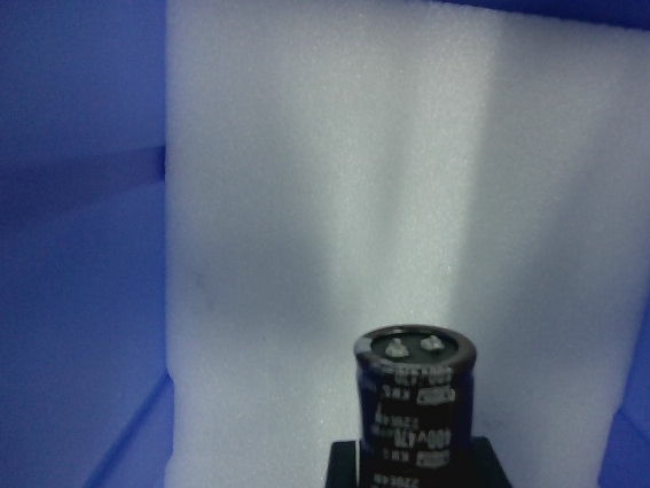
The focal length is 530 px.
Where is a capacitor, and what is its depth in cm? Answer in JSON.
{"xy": [414, 368], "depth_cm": 12.2}
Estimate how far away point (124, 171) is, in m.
0.162
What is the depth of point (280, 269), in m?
0.205
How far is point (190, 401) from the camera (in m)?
0.218
